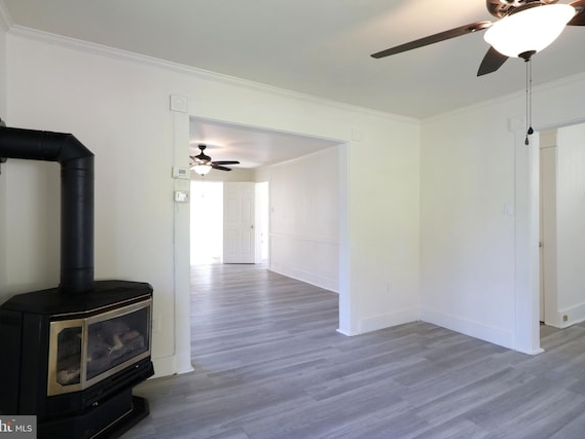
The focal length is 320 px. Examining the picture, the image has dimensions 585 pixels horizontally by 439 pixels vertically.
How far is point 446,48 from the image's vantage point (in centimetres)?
235

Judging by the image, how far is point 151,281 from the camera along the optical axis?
262 cm

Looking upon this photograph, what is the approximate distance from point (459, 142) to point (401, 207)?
3.24 ft

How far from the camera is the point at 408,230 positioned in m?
4.17

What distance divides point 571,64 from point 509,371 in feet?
8.53

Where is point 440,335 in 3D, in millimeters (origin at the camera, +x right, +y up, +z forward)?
(1673, -1312, 3658)

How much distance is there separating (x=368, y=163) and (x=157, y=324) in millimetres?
2759

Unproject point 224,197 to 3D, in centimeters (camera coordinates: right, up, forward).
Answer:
(-184, 59, 881)

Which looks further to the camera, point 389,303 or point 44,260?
point 389,303

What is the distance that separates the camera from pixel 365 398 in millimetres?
2390

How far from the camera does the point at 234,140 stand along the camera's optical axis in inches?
205

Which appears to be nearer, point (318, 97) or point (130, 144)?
point (130, 144)

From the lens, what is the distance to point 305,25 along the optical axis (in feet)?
6.87

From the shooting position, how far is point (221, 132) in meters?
4.60

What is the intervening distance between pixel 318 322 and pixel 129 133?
9.81 feet

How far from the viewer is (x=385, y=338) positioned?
141 inches

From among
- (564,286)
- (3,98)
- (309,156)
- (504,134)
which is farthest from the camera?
(309,156)

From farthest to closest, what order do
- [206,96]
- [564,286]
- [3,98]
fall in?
1. [564,286]
2. [206,96]
3. [3,98]

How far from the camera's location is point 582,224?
14.0 feet

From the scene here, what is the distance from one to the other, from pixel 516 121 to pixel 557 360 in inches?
91.2

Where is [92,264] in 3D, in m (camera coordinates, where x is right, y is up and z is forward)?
(-1.27, -0.29, 2.07)

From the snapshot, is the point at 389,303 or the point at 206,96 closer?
the point at 206,96

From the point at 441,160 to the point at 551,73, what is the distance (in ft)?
4.48
